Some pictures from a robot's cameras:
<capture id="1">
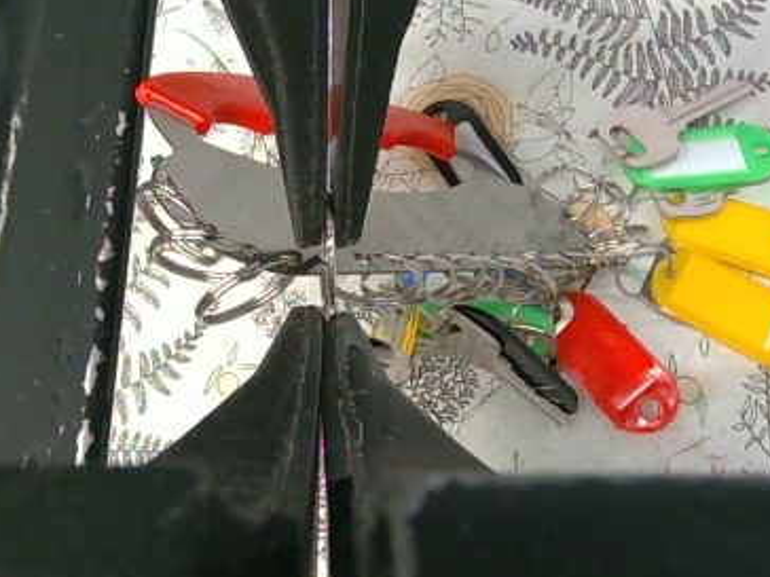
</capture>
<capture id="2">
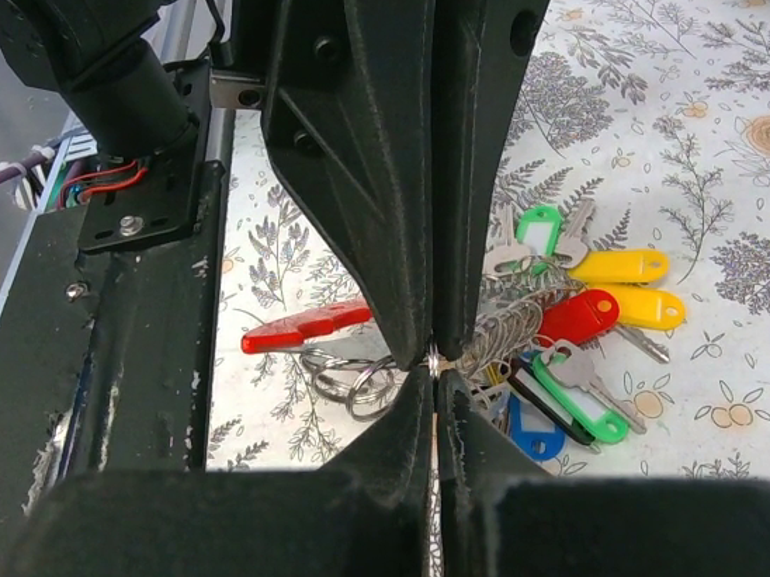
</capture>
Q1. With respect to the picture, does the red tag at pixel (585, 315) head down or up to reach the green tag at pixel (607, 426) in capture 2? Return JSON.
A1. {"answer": "down"}

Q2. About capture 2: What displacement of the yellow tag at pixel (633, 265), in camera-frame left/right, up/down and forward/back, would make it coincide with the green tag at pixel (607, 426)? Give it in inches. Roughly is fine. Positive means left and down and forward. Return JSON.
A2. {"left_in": 1, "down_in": 3, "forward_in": -1}

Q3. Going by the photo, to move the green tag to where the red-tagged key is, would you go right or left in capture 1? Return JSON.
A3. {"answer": "left"}

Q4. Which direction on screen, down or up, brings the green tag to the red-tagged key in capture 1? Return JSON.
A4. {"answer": "down"}

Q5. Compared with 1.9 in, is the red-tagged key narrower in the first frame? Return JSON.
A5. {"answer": true}

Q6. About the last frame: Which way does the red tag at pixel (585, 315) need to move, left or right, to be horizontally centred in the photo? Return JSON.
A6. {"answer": "left"}

